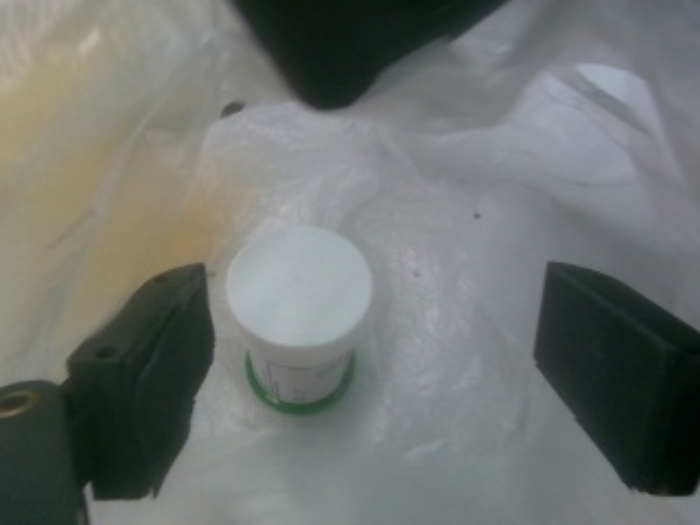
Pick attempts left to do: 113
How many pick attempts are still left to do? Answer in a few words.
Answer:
113 pick attempts
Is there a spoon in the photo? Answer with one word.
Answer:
No
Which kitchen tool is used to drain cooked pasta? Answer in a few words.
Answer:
A colander
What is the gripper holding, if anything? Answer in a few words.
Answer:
It isn't holding anything.
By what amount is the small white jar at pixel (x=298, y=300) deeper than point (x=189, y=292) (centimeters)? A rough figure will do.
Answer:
4 cm
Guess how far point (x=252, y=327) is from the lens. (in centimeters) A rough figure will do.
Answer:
12 cm
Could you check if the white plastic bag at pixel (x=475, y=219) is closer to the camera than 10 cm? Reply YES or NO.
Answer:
NO
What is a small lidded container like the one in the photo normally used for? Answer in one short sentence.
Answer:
It is used to store small amounts of something, such as pills or powder.
